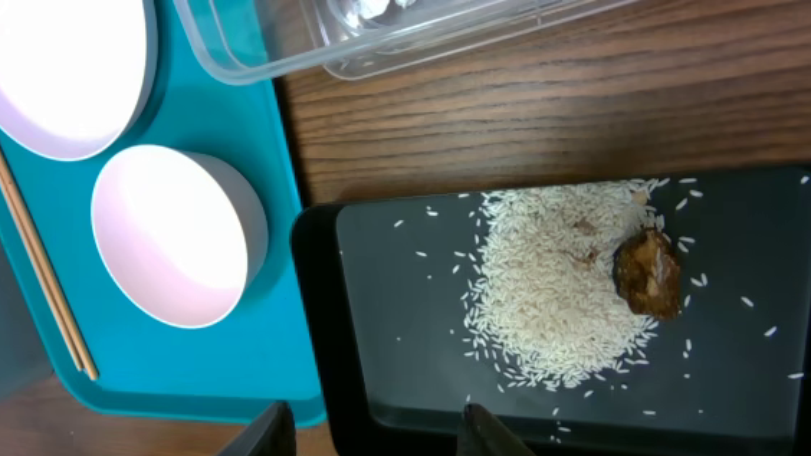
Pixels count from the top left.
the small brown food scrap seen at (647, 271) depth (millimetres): 227
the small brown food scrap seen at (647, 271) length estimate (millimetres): 42
